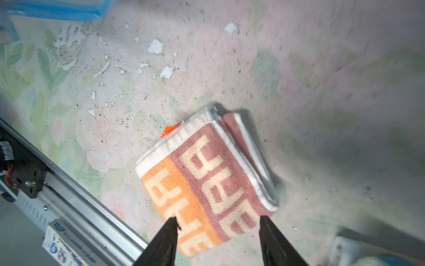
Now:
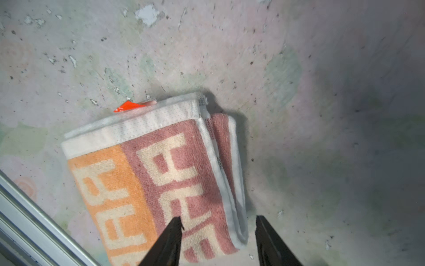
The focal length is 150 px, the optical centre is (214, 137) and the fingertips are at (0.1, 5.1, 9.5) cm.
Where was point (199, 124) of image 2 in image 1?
[214, 124]
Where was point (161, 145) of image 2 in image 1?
[193, 148]
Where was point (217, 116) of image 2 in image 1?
[226, 116]
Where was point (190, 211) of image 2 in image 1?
[226, 190]
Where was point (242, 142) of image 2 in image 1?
[252, 129]
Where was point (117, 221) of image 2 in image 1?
[178, 214]
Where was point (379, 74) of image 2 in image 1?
[343, 35]
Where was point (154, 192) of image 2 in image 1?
[198, 184]
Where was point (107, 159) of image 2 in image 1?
[163, 169]
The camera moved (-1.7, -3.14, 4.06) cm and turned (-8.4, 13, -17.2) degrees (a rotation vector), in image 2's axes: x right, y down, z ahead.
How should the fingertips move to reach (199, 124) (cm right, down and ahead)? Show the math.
In image 1: (214, 124)
Lens distortion: small
Corrected for the turn = (214, 124) rotated by (8.4, -13, 17.2) degrees = (187, 96)
Shift in y = 96 - 124 = -28 px
Pixels from centre = 96 - 137 = -41 px
Depth = (focal length × move down - pixels from centre × move ahead) / shift = (150 × (-3.14) - (-41) × 4.06) / (-28) = (-471 - (-166.46)) / (-28) = -304.54 / (-28) = 10.9 cm
Right of the camera = (x - centre x) × depth / focal length = (199 - 214) × 10.9 / 150 = -1.1 cm
Down from the camera = (y - centre y) × depth / focal length = (124 - 137) × 10.9 / 150 = -0.9 cm
From the fingertips = (right, down, depth) - fingertips = (-1.1, -0.9, 10.9) - (0.1, 5.1, 9.5) = (-1.2, -6.0, 1.4) cm
Between the fingers? no
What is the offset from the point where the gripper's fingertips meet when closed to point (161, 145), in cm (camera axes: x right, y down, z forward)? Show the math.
In image 1: (193, 148)
Lens distortion: small
Corrected for the turn = (193, 148) rotated by (8.4, -13, 17.2) degrees = (158, 114)
Shift in y = 114 - 145 = -31 px
Pixels from centre = 114 - 137 = -23 px
Depth = (focal length × move down - pixels from centre × move ahead) / shift = (150 × (-3.14) - (-23) × 4.06) / (-31) = (-471 - (-93.38)) / (-31) = -377.62 / (-31) = 12.2 cm
Right of the camera = (x - centre x) × depth / focal length = (161 - 214) × 12.2 / 150 = -4.3 cm
Down from the camera = (y - centre y) × depth / focal length = (145 - 137) × 12.2 / 150 = 0.7 cm
From the fingertips = (right, down, depth) - fingertips = (-4.3, 0.7, 12.2) - (0.1, 5.1, 9.5) = (-4.4, -4.4, 2.7) cm
Between the fingers? no
